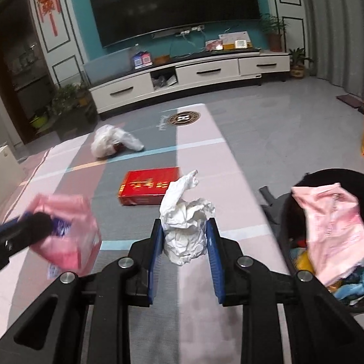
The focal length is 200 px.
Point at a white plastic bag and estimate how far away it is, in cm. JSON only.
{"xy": [112, 142], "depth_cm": 39.3}
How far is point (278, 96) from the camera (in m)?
1.544
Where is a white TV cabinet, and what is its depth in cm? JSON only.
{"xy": [190, 74], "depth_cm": 166.7}
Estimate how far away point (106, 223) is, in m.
0.274
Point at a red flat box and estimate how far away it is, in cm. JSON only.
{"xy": [149, 186], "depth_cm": 28.4}
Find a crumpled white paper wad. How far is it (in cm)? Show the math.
Position in the image: (186, 233)
Endpoints: (182, 176), (193, 258)
Apparent size = sqrt((193 - 182)**2 + (258 - 176)**2) = 83 px
Physical size ~ 4.9 cm
Distance from the camera = focal length * physical size / apparent size = 200 * 4.9 / 83 = 11.8 cm
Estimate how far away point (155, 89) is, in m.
1.731
